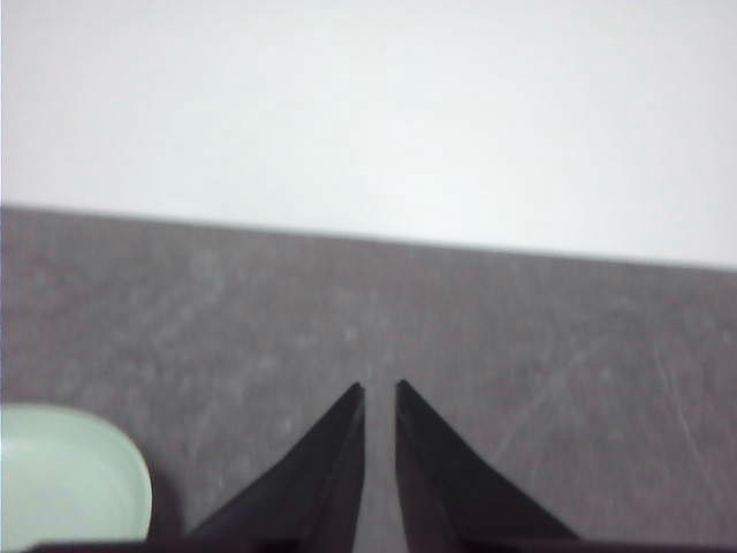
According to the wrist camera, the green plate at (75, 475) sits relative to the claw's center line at 0.144 m down.
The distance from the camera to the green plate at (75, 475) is 0.300 m.
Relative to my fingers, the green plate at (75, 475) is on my left.
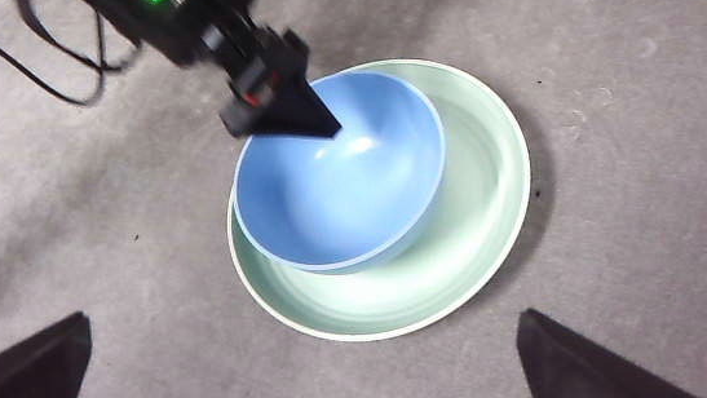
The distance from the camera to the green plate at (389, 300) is 0.357 m.
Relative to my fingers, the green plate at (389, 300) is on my right.
